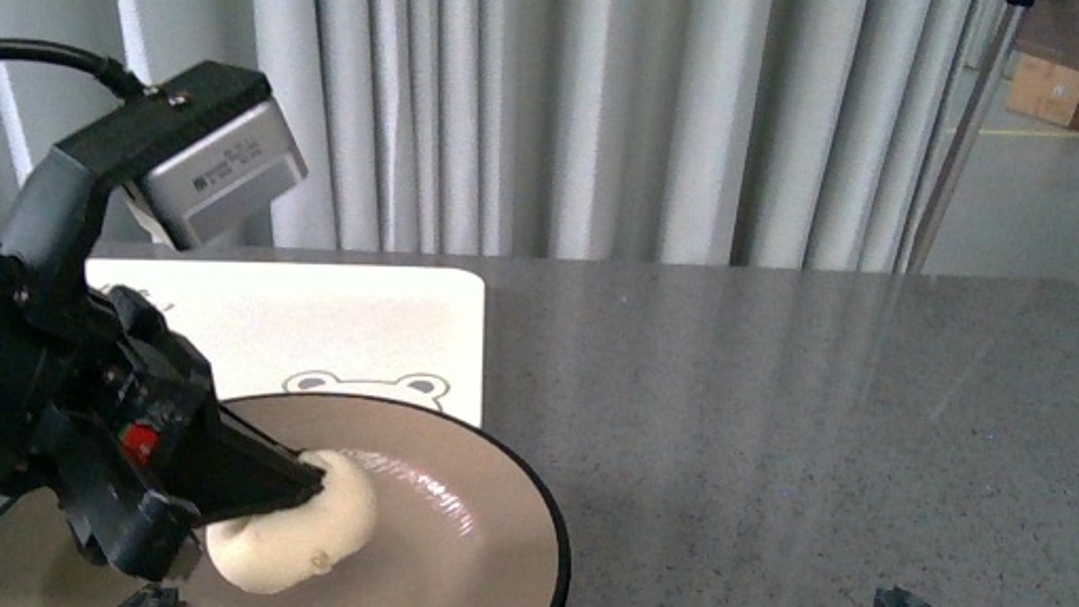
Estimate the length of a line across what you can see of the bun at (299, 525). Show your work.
True span ~ 6.4 cm
Endpoints: (227, 581), (366, 474)
Span in pixels = sqrt((366 - 227)**2 + (581 - 474)**2) = 175 px
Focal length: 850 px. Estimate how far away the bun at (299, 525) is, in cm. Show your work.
Distance from the camera = focal length * true span / span in pixels = 850 * 6.4 / 175 = 31.1 cm
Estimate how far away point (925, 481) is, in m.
0.432
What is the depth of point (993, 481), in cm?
43.3
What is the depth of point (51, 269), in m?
0.206
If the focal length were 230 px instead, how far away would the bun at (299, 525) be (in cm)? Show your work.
Distance from the camera = focal length * true span / span in pixels = 230 * 6.4 / 175 = 8.4 cm
